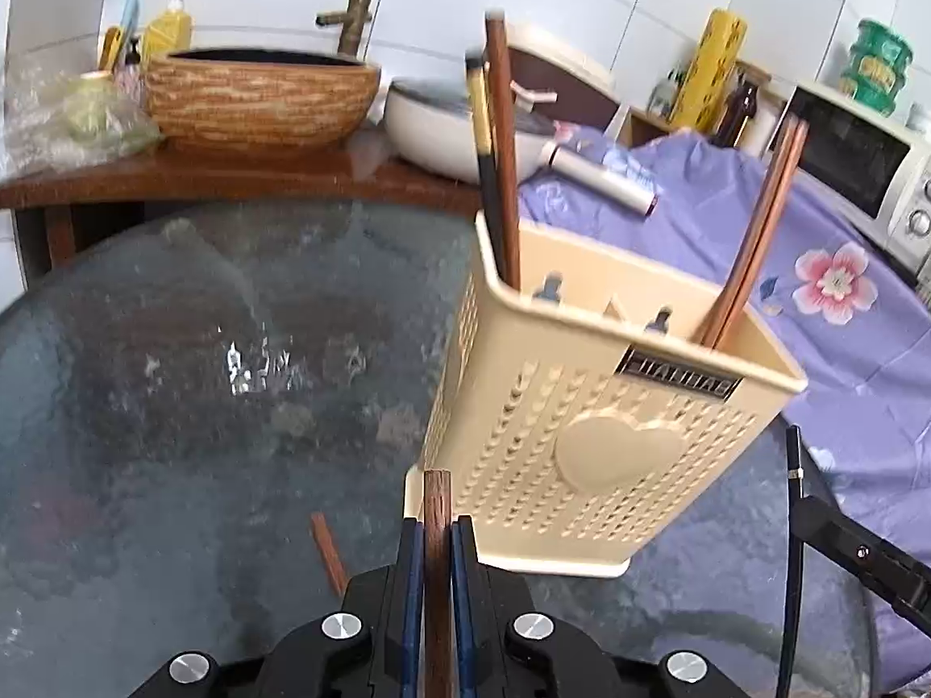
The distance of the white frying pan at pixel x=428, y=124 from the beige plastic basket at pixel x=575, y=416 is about 0.62 m.
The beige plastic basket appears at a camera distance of 0.17 m.
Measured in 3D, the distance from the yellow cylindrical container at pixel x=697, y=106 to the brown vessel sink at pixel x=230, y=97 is 1.02 m.
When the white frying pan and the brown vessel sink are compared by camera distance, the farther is the white frying pan.
